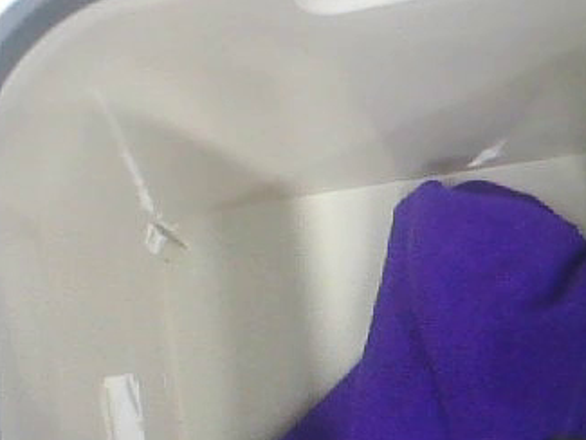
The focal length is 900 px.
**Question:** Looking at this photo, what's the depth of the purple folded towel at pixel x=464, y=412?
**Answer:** The purple folded towel at pixel x=464, y=412 sits about 33.3 cm away.

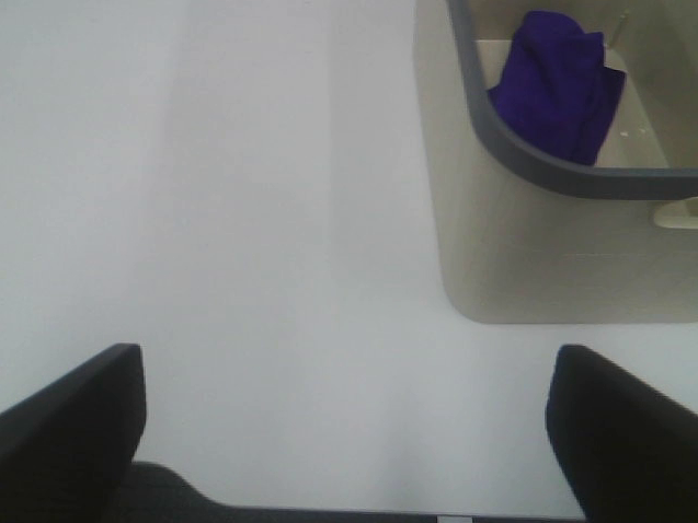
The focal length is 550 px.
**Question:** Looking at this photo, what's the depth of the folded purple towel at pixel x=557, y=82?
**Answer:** The folded purple towel at pixel x=557, y=82 sits about 45.4 cm away.

